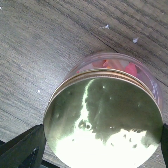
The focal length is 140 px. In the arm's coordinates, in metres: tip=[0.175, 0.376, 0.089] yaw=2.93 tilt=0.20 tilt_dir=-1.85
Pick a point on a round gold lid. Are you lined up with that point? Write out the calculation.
Round gold lid: pixel (104, 115)
Where the gripper would land: (102, 133)
Offset right in the image ≈ 0.002 m
Offset up in the image ≈ 0.016 m
Image right, in the arm's axes = (cos(yaw), sin(yaw)) = (cos(2.93), sin(2.93)) = (-0.978, 0.210)
Image up, in the arm's axes = (-sin(yaw), cos(yaw)) = (-0.210, -0.978)
Move = offset right · image right + offset up · image up = 0.002 · (-0.978, 0.210) + 0.016 · (-0.210, -0.978) = (-0.005, -0.015) m
Goal = tip + move = (0.175, 0.376) + (-0.005, -0.015) = (0.170, 0.361) m
Length of the move = √((-0.005)² + (-0.015)²) = 0.016 m
Lined up (within 0.02 m)? 0.016 < 0.02, so yes
